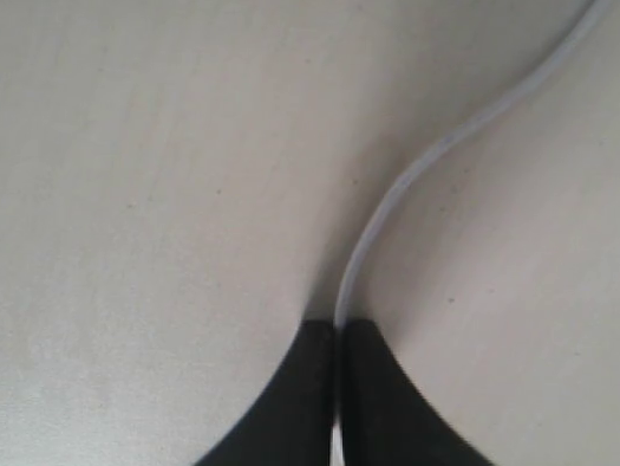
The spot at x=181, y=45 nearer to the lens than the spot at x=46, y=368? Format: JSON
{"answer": true}
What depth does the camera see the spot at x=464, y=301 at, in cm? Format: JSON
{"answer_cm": 12.5}
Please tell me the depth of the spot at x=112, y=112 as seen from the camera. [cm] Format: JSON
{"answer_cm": 11.0}
